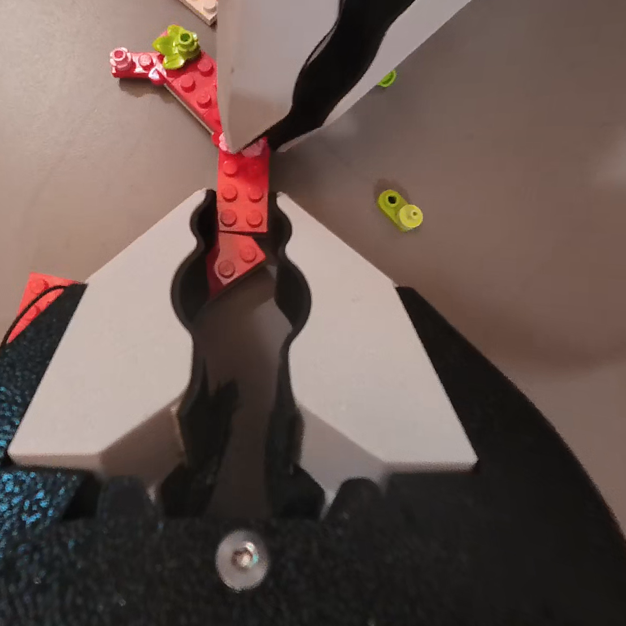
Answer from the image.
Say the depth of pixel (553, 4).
Pixel (553, 4) sits about 17.6 centimetres away.

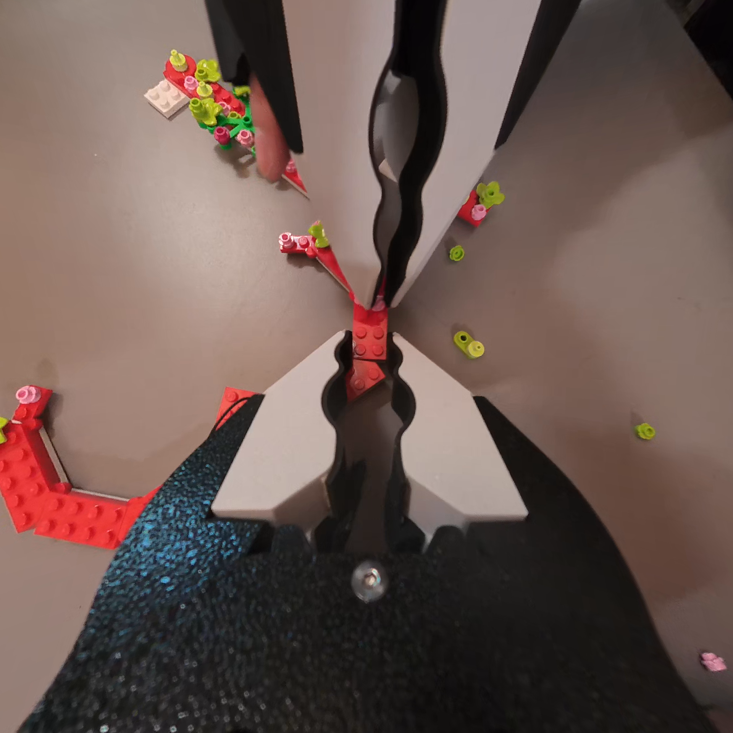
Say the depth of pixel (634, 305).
Pixel (634, 305) sits about 16.5 centimetres away.

